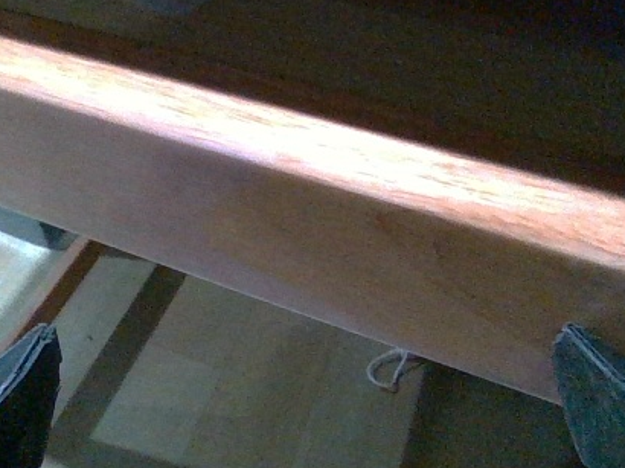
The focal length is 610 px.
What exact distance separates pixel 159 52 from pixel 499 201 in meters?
0.067

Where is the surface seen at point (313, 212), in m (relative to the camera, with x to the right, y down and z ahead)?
(0.000, -0.004, 0.105)

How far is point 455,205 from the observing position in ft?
0.316

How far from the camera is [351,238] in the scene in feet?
0.350

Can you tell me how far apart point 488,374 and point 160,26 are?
0.103 metres

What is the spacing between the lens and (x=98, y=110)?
104 millimetres

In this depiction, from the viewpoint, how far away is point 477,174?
0.327 feet

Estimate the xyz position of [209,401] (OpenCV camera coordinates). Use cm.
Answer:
(-13.6, 22.1, 79.9)

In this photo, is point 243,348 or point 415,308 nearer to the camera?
point 415,308

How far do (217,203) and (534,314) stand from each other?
0.058 m

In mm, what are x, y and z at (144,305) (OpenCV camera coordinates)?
(-239, 102, 847)

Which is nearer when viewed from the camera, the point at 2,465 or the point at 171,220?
the point at 2,465

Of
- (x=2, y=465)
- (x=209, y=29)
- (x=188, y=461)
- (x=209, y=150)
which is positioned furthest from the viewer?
(x=188, y=461)

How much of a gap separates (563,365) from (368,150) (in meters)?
0.048

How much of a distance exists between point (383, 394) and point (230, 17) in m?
0.741

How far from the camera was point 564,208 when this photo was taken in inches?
3.81

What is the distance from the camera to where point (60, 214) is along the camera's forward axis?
133mm

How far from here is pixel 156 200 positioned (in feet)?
0.384

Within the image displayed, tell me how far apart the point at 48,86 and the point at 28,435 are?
2.39 inches

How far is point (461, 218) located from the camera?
0.096m

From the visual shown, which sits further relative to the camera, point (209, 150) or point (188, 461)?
point (188, 461)

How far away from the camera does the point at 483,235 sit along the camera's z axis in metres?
0.096

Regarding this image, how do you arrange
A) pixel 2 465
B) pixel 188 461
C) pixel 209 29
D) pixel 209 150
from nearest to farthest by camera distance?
pixel 2 465
pixel 209 150
pixel 209 29
pixel 188 461
